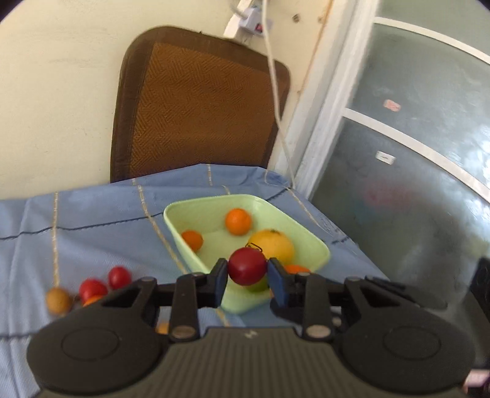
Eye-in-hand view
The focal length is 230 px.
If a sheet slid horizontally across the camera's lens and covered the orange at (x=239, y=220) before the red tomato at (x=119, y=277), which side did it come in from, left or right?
right

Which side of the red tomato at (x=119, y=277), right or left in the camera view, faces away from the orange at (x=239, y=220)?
left

